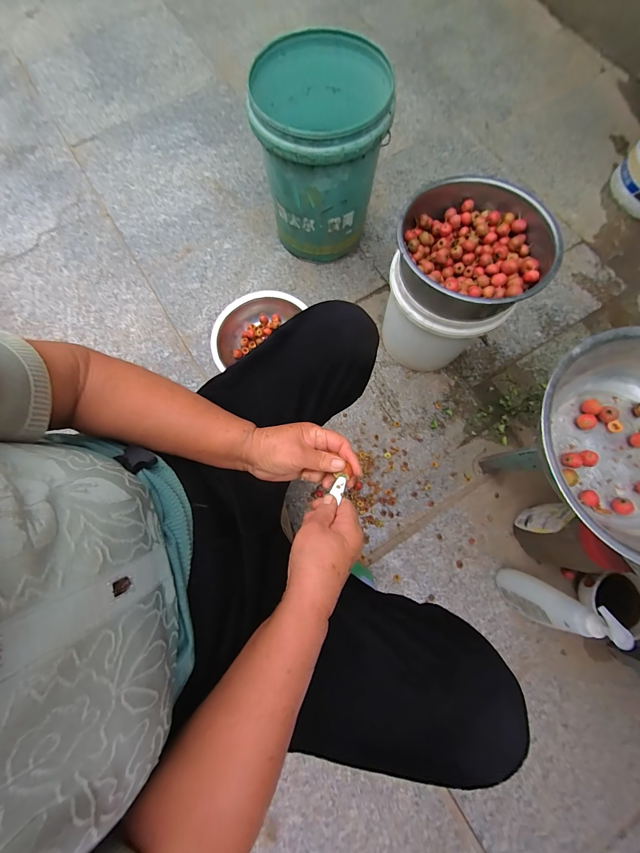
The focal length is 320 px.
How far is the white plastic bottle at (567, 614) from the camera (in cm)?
59.9
